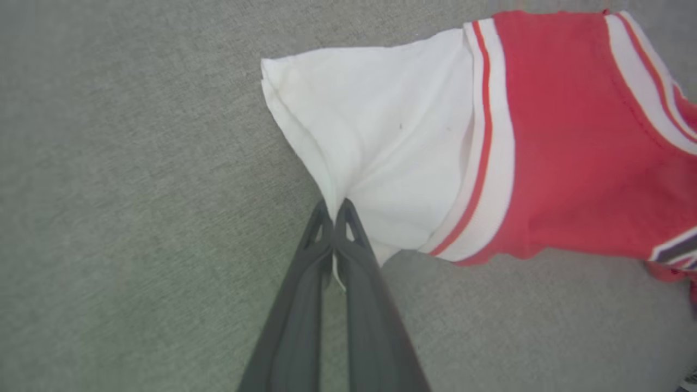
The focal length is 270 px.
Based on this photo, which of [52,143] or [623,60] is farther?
[623,60]

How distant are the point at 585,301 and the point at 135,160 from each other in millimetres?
259

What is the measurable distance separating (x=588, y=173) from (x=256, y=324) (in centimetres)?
19.2

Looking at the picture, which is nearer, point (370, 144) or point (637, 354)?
point (370, 144)

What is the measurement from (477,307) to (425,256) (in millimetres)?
40

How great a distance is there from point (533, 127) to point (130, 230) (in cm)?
21.8

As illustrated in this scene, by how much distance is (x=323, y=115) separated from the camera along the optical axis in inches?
5.32

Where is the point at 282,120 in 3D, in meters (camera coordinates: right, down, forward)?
(-0.033, -0.035, 0.139)

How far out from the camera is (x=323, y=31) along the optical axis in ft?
0.509

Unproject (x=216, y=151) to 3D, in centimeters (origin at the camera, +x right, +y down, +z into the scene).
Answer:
(-6.6, -1.9, 13.5)

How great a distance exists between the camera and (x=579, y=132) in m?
0.152

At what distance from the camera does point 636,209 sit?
145 mm

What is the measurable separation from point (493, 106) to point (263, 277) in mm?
153

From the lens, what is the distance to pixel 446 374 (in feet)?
0.438

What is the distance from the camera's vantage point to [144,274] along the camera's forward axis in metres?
0.121

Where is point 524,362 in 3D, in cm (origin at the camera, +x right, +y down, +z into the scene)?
(9.8, 9.6, 14.2)

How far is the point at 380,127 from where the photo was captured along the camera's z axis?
5.30 inches

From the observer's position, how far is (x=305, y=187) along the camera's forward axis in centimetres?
13.6

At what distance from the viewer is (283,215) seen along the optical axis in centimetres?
13.3

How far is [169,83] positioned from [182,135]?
0.104 ft

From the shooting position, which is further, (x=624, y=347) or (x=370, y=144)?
(x=624, y=347)
